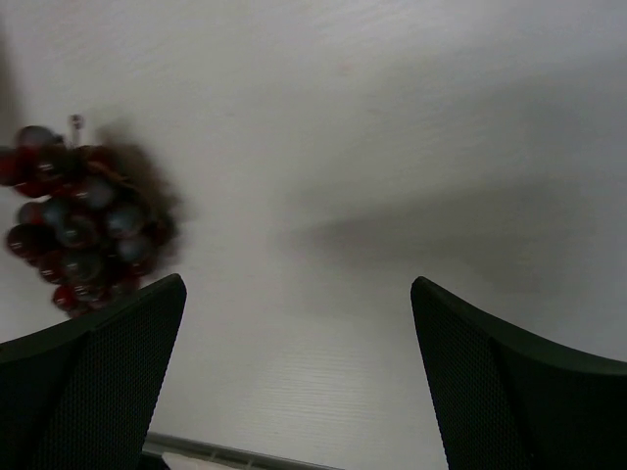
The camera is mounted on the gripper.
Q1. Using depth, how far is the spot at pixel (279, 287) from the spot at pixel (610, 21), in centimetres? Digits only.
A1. 20

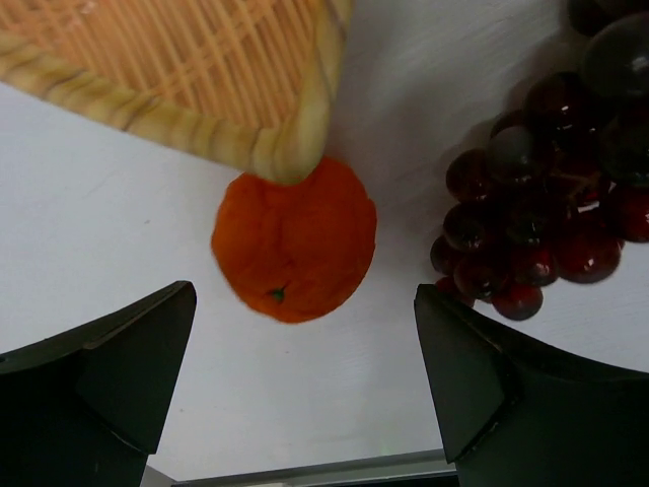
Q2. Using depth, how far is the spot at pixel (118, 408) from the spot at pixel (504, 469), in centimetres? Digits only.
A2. 9

